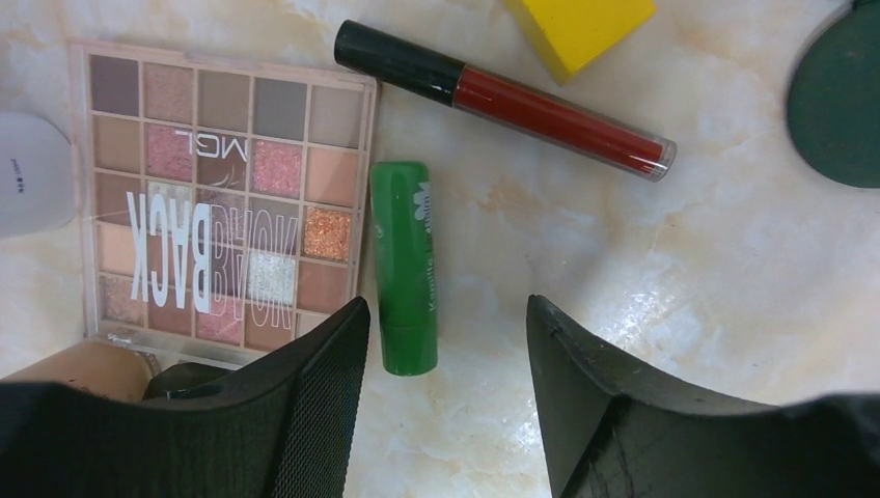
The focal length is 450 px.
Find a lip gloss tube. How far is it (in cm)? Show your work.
Pixel: (438, 77)
Edge pixels: (337, 38), (669, 165)
Apparent span = sqrt((669 - 337)^2 + (165 - 38)^2) = 355 px
Actual span ≈ 10.4 cm
Distance from the camera = focal length * actual span / apparent span = 450 * 10.4 / 355 = 13.2 cm
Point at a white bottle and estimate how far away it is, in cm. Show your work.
Pixel: (37, 191)
Edge pixels: (37, 118), (37, 230)
Apparent span = 230 - 118 = 112 px
Actual span ≈ 3.9 cm
Distance from the camera = focal length * actual span / apparent span = 450 * 3.9 / 112 = 15.7 cm
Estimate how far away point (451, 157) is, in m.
0.147
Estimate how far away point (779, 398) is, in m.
0.151
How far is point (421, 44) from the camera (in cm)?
13.9
